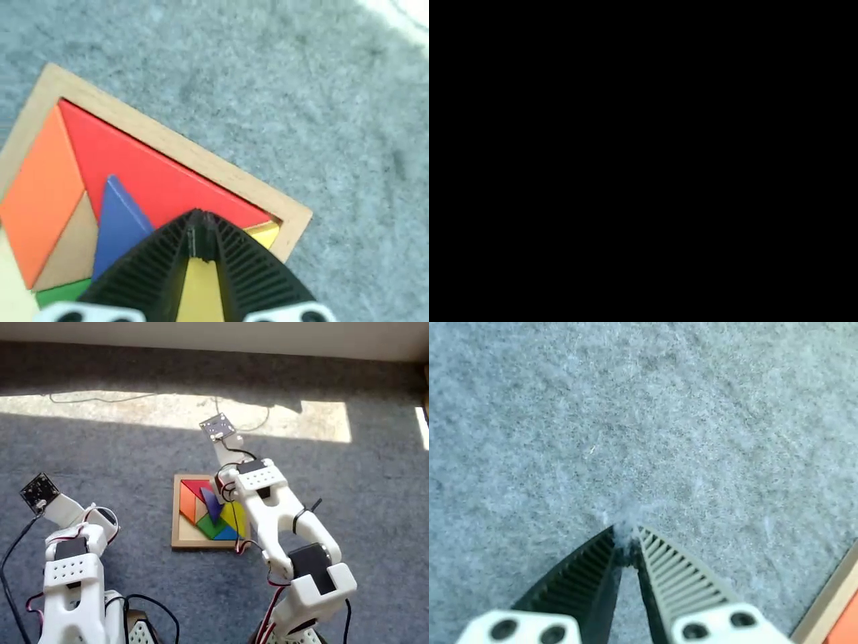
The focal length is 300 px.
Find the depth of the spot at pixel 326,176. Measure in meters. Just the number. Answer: 0.133
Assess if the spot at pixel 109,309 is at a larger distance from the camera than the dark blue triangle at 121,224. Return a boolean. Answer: False
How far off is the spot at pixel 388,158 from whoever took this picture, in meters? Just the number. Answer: 0.134
